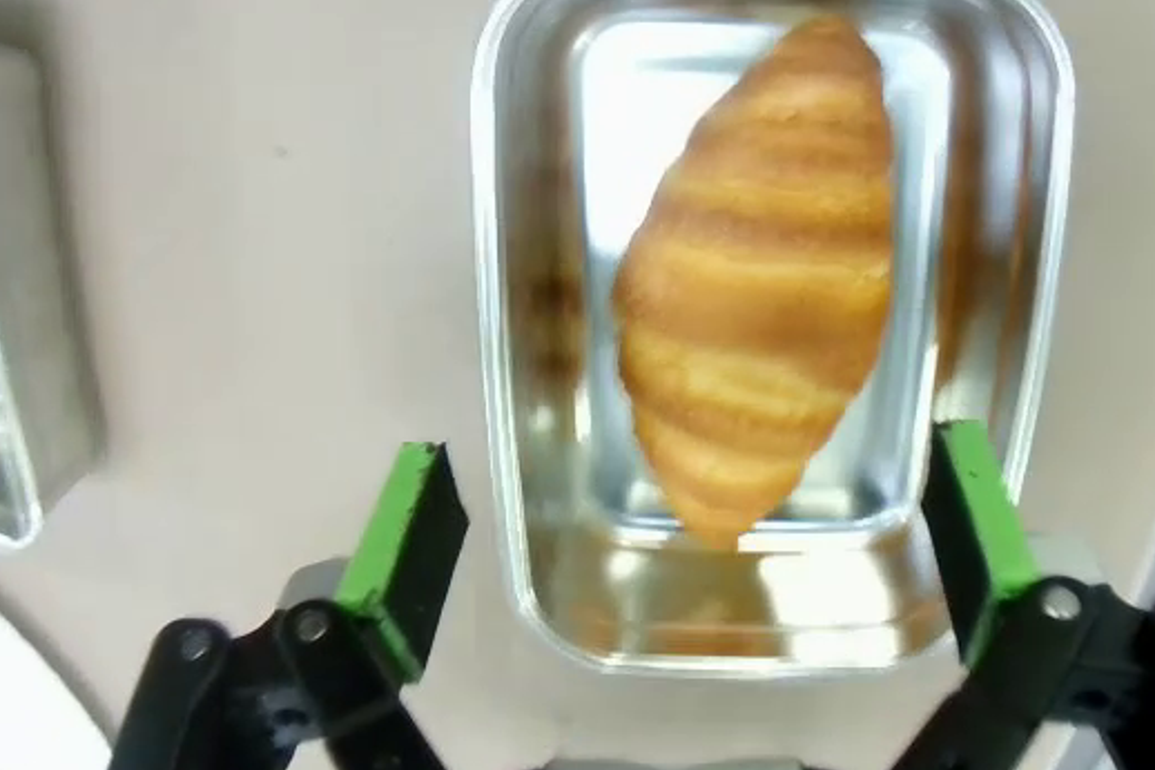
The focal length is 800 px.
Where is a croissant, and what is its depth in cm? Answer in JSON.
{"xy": [756, 271], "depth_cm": 17.9}
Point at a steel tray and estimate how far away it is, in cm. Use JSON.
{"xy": [522, 467], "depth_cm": 19.4}
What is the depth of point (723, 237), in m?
0.179
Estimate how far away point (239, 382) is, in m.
0.243
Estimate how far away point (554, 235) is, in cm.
21.2
